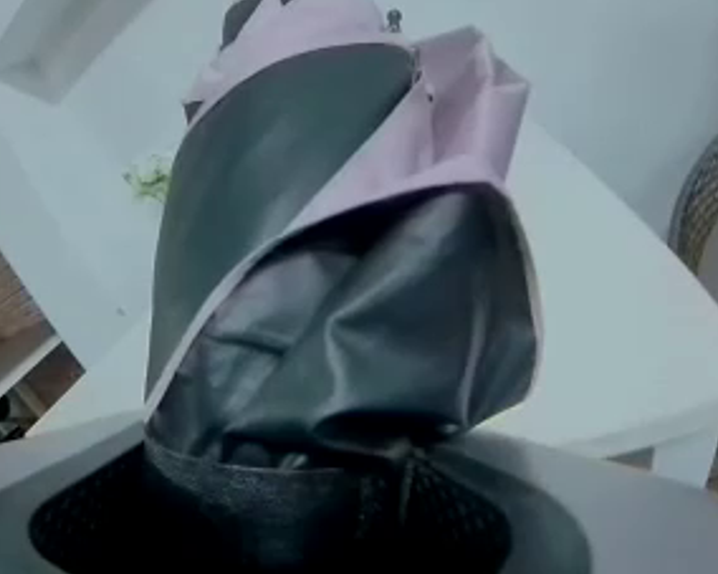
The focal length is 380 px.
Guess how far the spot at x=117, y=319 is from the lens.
around 85.6 cm
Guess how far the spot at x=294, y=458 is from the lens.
around 8.0 cm
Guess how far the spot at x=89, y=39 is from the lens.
around 61.8 cm
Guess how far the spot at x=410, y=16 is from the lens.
around 55.1 cm
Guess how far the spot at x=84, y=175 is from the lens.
around 77.9 cm
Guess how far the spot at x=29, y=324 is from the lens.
around 141.6 cm
